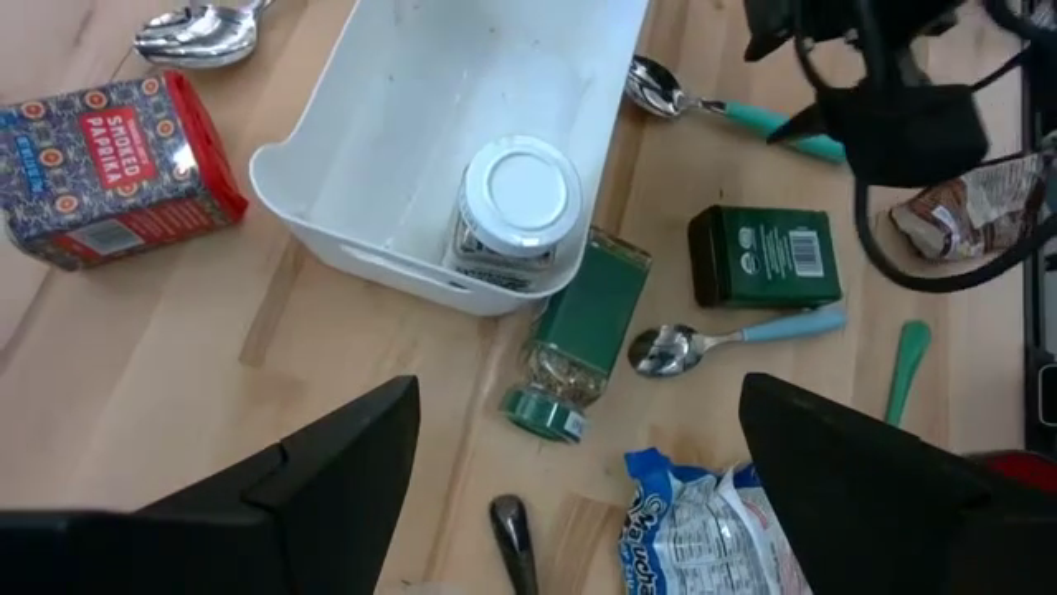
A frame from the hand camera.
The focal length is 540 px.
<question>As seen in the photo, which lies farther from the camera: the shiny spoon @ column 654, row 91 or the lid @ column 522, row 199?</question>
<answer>shiny spoon</answer>
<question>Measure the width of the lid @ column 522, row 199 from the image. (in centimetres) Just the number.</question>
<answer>4.4</answer>
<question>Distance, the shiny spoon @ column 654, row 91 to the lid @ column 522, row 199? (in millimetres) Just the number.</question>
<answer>197</answer>
